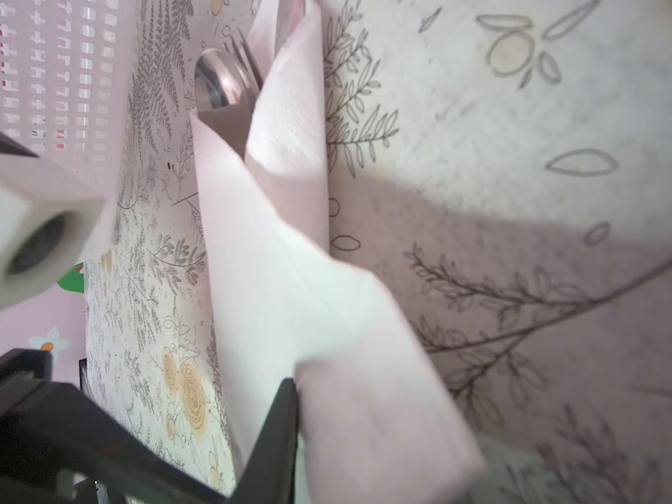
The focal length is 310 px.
**In a straight line, is the white perforated basket near (x=27, y=13) more than 20 cm from where the gripper's fingertips are?**
yes

**Which way, closer to the camera or farther from it, must the white perforated basket near (x=27, y=13) be carried to arrive at the napkin near (x=359, y=428)?**
closer

**Are the robot's fingers to the left of the napkin near (x=359, y=428)?**
yes

